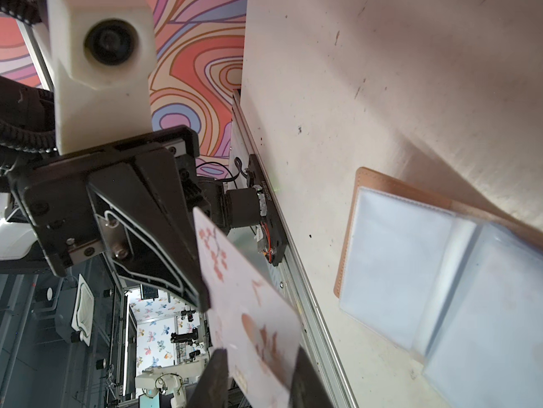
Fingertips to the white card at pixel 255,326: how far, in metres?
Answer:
The gap is 0.011 m.
